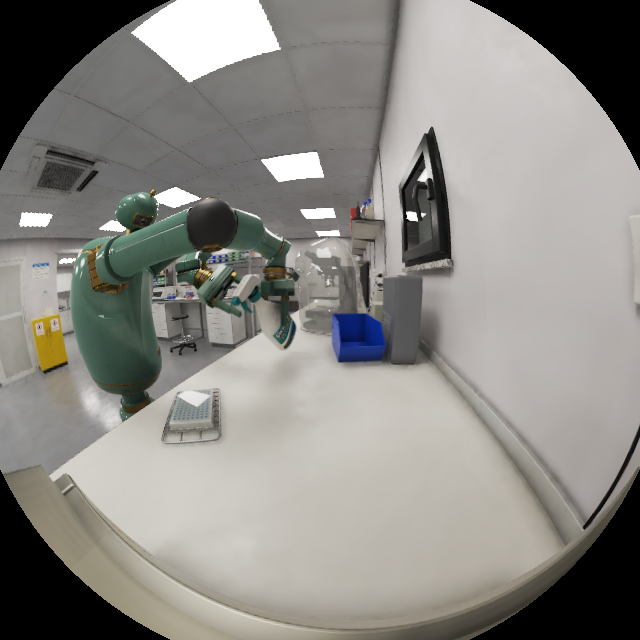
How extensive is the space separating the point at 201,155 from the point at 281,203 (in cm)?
179.6

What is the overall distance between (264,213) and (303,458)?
13.289 ft

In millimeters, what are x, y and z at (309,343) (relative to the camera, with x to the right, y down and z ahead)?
(-42, 94, 848)

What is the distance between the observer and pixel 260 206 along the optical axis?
123.29 inches

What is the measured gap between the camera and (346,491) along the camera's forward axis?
0.20 m

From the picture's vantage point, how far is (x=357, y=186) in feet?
7.94

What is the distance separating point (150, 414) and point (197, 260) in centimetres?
41.0

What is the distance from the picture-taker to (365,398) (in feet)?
1.43

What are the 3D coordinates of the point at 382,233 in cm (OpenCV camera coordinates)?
(55.1, -76.2, 171.5)

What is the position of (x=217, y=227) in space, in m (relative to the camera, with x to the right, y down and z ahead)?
(-0.154, -0.139, 0.274)

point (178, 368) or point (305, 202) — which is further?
point (305, 202)

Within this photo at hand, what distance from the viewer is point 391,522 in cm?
15.0

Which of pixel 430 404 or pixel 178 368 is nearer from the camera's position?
pixel 430 404

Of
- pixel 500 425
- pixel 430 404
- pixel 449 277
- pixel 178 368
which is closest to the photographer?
pixel 500 425

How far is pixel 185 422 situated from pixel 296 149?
7.193 feet

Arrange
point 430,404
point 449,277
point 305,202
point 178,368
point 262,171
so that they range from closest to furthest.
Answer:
1. point 430,404
2. point 449,277
3. point 262,171
4. point 178,368
5. point 305,202

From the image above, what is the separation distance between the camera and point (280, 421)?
0.36m

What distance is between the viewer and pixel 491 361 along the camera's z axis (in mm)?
314

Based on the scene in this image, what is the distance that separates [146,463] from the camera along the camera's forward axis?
0.19 metres

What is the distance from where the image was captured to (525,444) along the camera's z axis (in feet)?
0.56

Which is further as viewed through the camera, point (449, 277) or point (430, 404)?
point (449, 277)

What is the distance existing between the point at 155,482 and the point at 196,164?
98.53 inches

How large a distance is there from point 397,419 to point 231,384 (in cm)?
39.3
